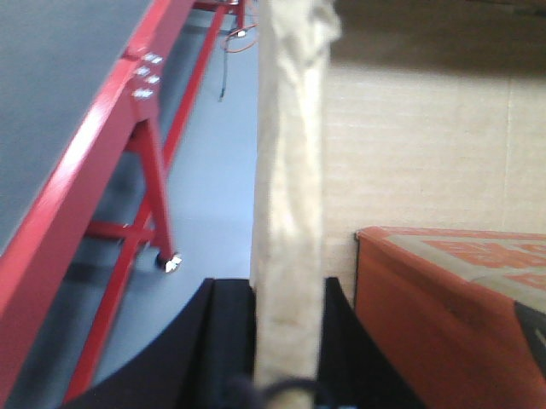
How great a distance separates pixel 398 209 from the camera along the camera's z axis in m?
0.261

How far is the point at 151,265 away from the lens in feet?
3.475

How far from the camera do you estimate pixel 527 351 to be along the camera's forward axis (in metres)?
0.146

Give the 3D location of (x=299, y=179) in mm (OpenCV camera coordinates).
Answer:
(7, -1, 80)

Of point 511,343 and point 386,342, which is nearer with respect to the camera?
point 511,343

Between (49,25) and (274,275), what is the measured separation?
31.61 inches

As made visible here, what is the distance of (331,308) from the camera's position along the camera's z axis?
96 millimetres

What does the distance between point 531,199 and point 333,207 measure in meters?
0.128

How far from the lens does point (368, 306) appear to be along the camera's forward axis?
0.252 meters

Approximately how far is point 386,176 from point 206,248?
87.5 centimetres

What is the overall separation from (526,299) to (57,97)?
0.643 meters

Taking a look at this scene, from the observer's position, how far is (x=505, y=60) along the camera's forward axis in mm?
270

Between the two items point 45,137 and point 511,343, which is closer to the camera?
point 511,343

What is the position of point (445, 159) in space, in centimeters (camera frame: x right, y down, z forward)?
(11.3, -1.7, 26.4)

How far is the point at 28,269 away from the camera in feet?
1.598

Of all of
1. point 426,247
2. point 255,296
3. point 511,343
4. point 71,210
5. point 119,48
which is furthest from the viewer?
point 119,48

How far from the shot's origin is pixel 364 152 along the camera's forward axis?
0.259 meters
